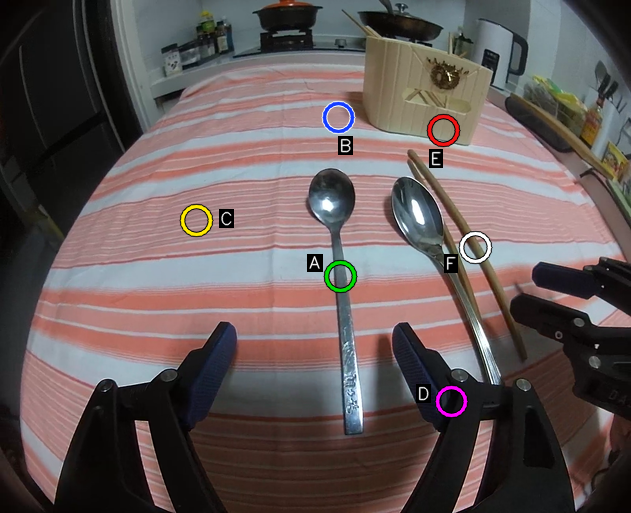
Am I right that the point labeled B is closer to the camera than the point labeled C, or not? No.
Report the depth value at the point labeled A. 0.152 metres.
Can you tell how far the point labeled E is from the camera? 0.256 metres.
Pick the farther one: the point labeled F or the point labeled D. The point labeled F.
